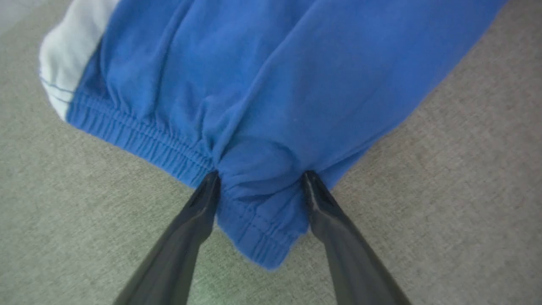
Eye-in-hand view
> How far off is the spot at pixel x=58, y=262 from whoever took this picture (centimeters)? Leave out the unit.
11.5
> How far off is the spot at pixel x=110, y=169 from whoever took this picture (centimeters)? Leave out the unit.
12.0
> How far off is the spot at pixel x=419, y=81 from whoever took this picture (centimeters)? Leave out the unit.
10.1
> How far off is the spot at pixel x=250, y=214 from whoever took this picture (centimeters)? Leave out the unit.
9.7
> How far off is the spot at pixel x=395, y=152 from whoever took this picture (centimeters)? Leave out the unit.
10.3
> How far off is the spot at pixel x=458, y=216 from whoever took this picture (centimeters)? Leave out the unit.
9.8
